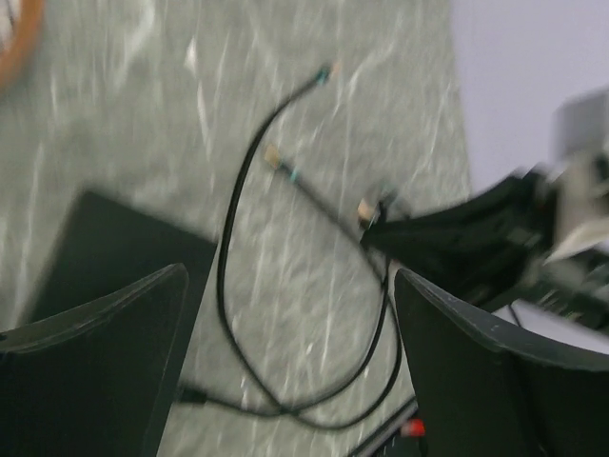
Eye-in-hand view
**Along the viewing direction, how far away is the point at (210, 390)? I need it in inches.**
11.9

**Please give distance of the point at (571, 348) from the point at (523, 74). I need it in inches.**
31.0

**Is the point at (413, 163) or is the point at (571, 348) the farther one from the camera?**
point at (413, 163)

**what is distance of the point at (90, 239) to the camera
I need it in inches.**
8.9

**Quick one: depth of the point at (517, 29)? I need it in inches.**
27.2

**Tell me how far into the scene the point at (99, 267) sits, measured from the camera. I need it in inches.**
9.0

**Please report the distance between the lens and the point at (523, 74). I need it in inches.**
27.3

